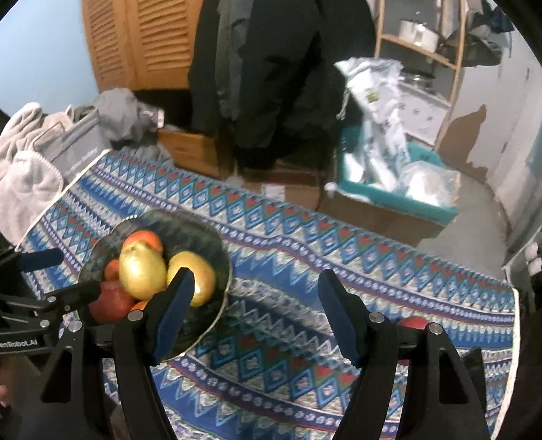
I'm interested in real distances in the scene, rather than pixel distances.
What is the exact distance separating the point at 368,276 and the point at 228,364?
23.4cm

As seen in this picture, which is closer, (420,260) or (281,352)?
(281,352)

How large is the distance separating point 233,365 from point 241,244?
185 millimetres

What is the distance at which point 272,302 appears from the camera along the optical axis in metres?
0.266

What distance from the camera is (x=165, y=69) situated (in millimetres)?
607

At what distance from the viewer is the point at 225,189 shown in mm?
400

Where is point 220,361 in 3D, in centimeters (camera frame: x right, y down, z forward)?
(-5.4, 16.1, 20.9)

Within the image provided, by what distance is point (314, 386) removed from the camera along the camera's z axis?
0.701ft

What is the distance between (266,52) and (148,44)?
1.767 feet

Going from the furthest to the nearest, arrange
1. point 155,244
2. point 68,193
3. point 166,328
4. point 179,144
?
point 179,144
point 68,193
point 155,244
point 166,328

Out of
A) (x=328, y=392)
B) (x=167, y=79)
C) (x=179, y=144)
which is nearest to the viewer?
(x=328, y=392)

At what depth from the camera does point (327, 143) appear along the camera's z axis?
0.611m

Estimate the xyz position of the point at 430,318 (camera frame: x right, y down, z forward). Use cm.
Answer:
(26.5, 16.1, 26.7)

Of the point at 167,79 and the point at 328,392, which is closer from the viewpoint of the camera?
the point at 328,392

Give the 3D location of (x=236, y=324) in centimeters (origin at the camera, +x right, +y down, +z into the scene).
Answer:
(-4.0, 12.5, 24.0)

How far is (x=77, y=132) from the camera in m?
0.391

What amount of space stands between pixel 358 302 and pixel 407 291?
28.9cm

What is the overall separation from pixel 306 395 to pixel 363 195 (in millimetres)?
423

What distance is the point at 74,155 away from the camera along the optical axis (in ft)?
1.333

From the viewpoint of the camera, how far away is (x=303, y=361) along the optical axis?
232mm

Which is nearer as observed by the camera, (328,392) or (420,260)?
(328,392)

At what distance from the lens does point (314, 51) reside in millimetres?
424

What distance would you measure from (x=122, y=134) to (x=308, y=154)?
73.9cm
